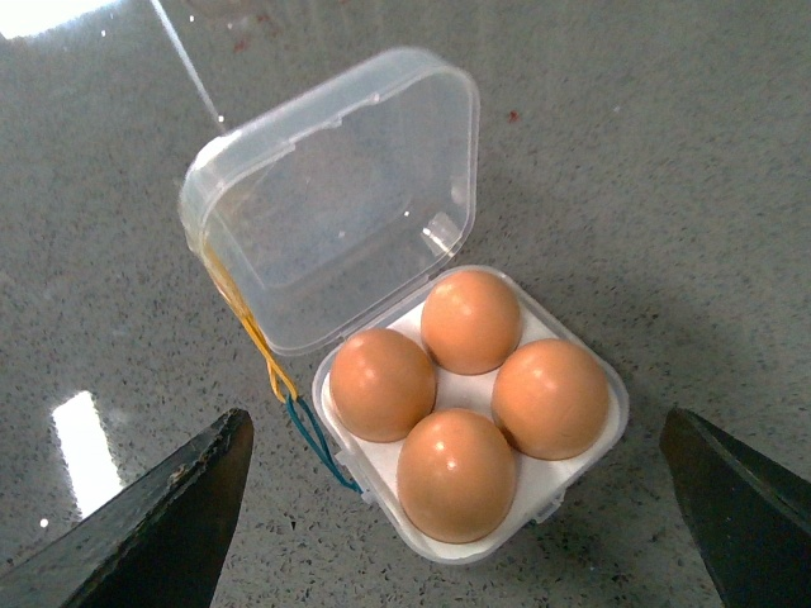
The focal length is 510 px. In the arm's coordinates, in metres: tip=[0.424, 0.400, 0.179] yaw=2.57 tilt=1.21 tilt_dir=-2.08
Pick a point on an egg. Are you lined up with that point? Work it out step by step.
Egg: at (458, 459)
Spot straight below the gripper: (467, 538)
Gap right in the image ≈ -0.001 m
Gap up in the image ≈ 0.020 m
Image right, in the arm's axes = (cos(yaw), sin(yaw)) = (cos(2.57), sin(2.57)) = (-0.841, 0.541)
Image up, in the arm's axes = (-sin(yaw), cos(yaw)) = (-0.541, -0.841)
Move = gap right * image right + gap up * image up = -0.001 * (-0.841, 0.541) + 0.020 * (-0.541, -0.841) = (-0.010, -0.017) m
Goal = tip + move = (0.424, 0.400) + (-0.010, -0.017) = (0.414, 0.383) m
Length of the move = sqrt((-0.010)^2 + (-0.017)^2) = 0.01972 m
Lined up (within 0.02 m)? 0.01972 < 0.02, so yes
